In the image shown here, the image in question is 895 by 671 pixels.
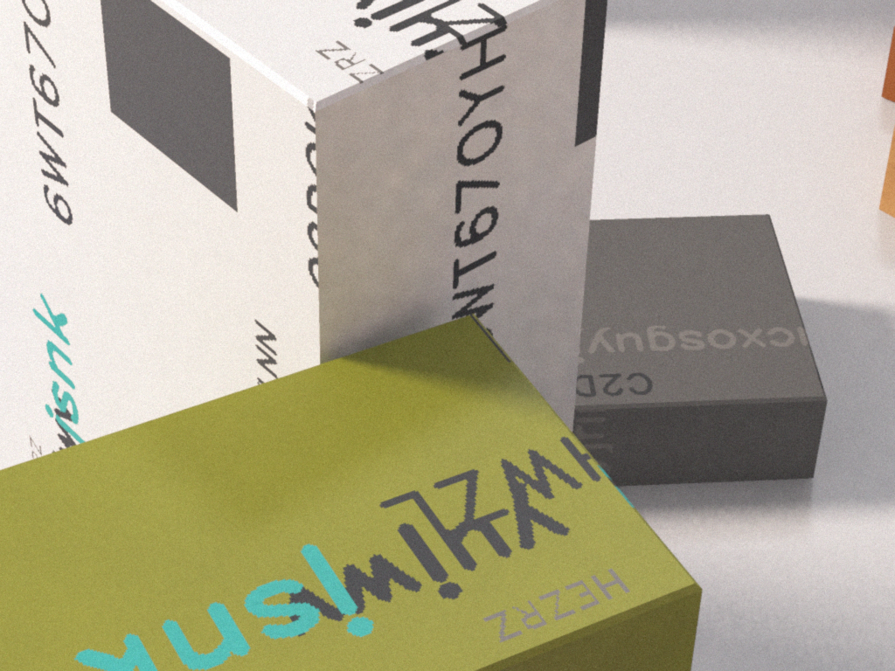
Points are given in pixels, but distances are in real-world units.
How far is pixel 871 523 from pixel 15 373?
0.729ft

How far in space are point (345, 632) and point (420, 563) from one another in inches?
0.61

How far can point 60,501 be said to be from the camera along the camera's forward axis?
0.30 metres

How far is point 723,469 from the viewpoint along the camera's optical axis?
54.5 centimetres

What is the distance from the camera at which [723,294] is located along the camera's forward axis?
0.56m

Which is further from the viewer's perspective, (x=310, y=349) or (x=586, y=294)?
(x=586, y=294)

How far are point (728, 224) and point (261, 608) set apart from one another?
320 millimetres

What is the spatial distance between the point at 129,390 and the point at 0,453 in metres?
0.08

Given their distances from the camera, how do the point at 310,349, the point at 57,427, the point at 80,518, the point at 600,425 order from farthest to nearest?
1. the point at 600,425
2. the point at 57,427
3. the point at 310,349
4. the point at 80,518

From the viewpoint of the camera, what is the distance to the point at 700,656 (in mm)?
506

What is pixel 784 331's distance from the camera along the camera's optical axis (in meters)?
0.55

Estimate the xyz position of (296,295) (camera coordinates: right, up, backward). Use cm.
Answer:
(-2.2, 0.6, -32.2)

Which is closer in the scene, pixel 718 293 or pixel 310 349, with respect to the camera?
pixel 310 349

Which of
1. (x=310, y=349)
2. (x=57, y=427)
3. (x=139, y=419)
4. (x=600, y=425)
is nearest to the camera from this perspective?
(x=310, y=349)

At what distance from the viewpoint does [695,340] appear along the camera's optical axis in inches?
21.55

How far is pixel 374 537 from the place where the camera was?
0.30 m

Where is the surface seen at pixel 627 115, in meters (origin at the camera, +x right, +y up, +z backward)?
(0.054, 0.066, -0.668)

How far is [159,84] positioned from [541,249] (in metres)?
0.07

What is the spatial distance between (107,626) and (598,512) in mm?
67

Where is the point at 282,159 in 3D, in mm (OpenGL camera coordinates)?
(-23, 24, -308)

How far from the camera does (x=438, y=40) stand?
30.8 cm

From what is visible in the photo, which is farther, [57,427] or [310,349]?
[57,427]

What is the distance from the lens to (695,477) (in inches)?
21.51
